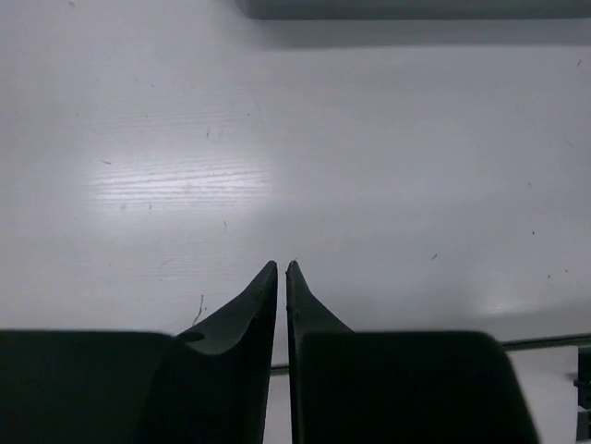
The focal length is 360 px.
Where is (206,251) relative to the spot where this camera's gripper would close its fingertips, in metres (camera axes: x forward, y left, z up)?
(0.259, 0.094, -0.012)

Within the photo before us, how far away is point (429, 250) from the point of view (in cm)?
43.3

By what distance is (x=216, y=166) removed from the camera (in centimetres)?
40.4

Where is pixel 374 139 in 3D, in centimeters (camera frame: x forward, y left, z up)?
(41.9, -9.1, 10.0)

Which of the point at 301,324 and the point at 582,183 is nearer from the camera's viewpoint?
the point at 301,324

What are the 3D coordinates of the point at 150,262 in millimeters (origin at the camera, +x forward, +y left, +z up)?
(403, 162, -41)

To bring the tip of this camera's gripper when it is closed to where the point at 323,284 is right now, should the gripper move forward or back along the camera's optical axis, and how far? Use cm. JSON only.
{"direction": "forward", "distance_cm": 27.4}

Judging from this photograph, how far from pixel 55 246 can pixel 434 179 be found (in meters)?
0.435

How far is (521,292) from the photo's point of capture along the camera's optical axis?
0.449 meters

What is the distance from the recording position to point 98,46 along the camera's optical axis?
0.385 meters

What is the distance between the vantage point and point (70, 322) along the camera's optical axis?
1.308 feet

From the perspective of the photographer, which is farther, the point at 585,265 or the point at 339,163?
the point at 585,265

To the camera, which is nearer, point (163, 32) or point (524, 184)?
point (163, 32)

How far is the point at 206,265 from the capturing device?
409 mm

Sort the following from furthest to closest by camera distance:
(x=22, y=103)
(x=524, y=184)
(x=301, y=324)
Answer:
(x=524, y=184), (x=22, y=103), (x=301, y=324)

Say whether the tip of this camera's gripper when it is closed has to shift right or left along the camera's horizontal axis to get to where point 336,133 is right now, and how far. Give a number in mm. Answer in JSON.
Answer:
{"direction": "right", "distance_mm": 53}

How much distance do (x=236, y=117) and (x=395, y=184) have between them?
19.7 cm

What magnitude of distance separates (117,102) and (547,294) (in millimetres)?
559

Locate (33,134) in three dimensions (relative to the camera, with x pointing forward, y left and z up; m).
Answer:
(0.384, 0.281, 0.097)

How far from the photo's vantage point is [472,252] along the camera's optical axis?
43.9 centimetres

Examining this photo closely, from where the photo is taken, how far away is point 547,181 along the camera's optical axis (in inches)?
17.49

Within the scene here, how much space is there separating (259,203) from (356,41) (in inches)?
8.48

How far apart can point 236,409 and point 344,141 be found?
1.258ft

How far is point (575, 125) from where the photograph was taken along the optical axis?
44.4 cm

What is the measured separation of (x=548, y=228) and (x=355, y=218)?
24.8 centimetres

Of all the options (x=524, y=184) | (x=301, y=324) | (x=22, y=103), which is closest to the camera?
(x=301, y=324)

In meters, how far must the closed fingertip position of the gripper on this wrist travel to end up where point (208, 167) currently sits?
0.282
